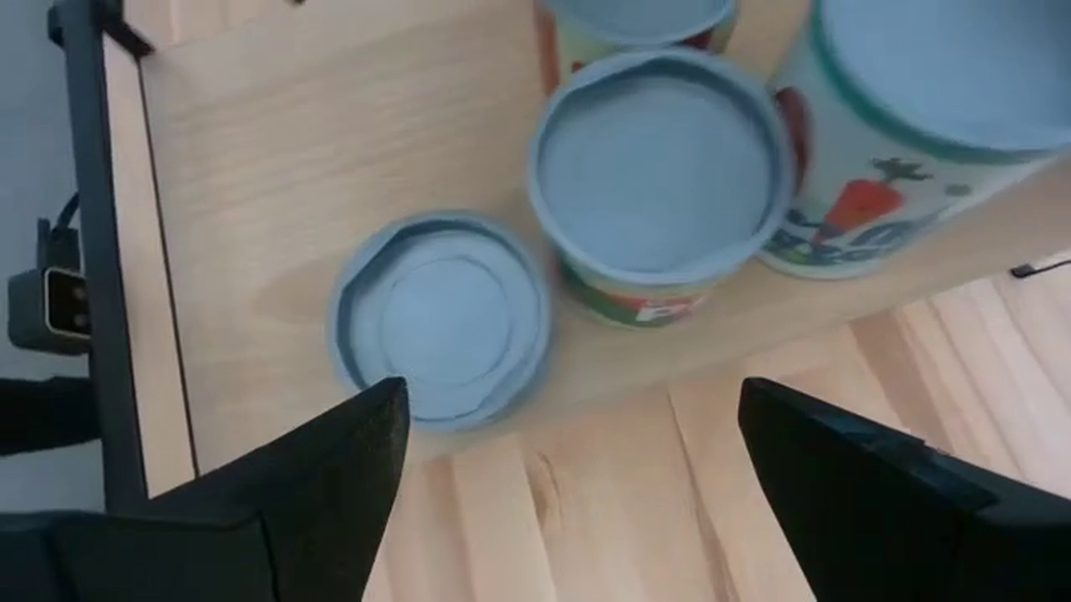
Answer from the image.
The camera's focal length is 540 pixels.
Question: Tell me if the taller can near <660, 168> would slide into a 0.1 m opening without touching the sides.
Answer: yes

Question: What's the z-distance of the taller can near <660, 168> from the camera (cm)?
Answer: roughly 13.8 cm

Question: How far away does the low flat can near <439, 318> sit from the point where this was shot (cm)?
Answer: roughly 16.0 cm

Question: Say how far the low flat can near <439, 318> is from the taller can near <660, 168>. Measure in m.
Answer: roughly 0.075 m

